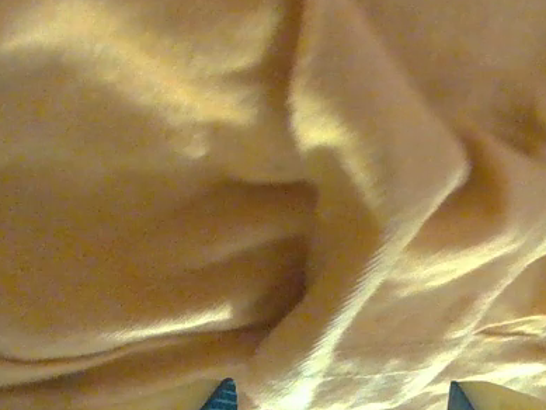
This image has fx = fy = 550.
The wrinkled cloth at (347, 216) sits 3 centimetres from the gripper's fingertips.
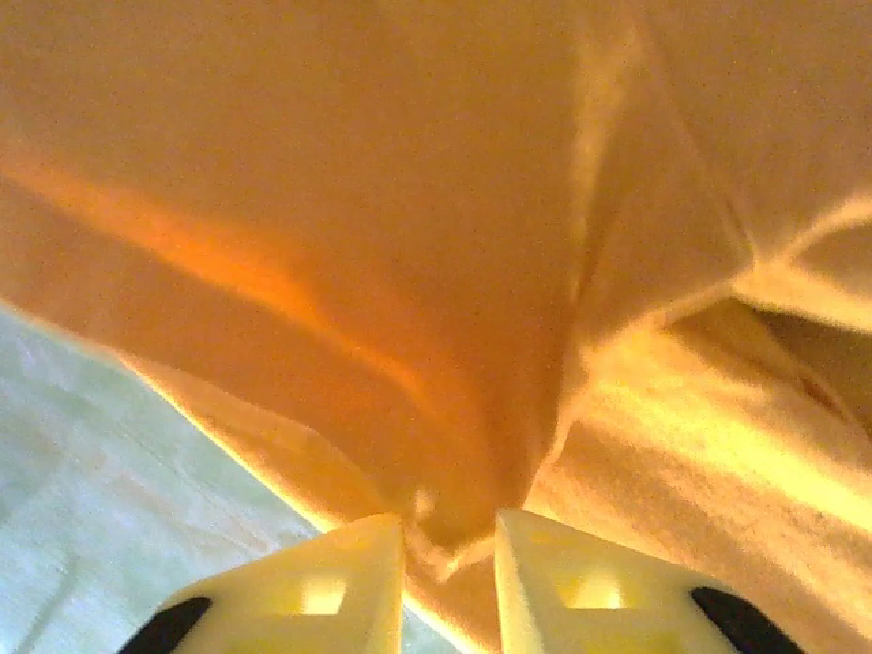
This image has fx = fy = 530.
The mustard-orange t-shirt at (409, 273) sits 5 centimetres from the gripper's fingertips.
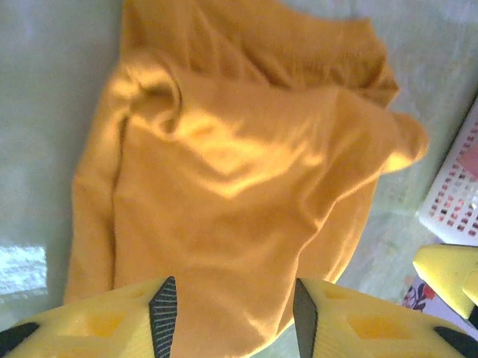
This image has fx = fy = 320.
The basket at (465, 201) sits 45 centimetres from the gripper's fingertips.
